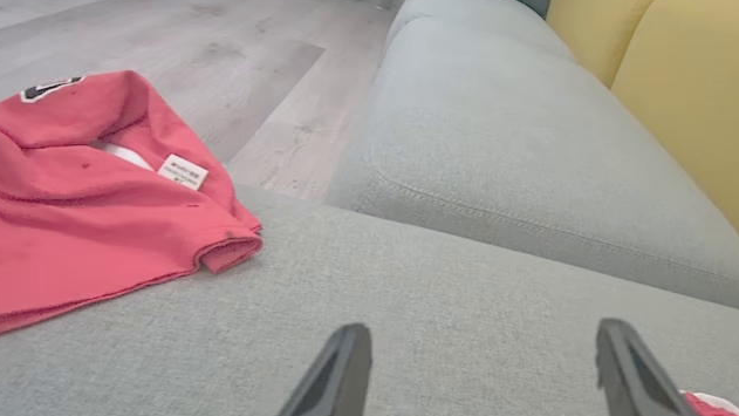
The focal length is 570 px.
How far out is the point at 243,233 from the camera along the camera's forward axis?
0.36m

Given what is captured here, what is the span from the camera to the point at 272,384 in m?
0.27

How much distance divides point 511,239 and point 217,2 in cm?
231.2

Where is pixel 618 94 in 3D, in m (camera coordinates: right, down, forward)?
(0.657, -0.307, 1.481)

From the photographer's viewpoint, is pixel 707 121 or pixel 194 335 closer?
pixel 194 335

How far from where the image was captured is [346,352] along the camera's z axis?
0.10 meters

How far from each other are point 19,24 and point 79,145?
1662 mm

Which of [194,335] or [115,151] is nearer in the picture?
[194,335]

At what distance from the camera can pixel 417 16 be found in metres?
1.62

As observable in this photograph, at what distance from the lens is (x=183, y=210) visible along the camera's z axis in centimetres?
37.1

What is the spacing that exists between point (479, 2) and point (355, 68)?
54.3 cm

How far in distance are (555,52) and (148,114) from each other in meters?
1.47

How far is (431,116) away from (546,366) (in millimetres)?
511

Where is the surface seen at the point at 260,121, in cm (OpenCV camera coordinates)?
(-27.2, -21.8, 161.0)

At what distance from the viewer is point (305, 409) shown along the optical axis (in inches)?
3.42

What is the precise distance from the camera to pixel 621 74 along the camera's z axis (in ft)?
4.95

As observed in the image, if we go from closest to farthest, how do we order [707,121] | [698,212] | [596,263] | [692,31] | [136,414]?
[136,414]
[596,263]
[698,212]
[707,121]
[692,31]

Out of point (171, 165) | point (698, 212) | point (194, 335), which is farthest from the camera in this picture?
point (698, 212)

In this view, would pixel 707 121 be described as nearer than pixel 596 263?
No

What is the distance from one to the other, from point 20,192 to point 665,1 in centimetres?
146.1

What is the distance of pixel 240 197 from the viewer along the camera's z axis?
467 mm

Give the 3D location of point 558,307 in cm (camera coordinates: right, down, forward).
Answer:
(13.1, 6.9, 38.3)

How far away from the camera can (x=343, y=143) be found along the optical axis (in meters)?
1.63
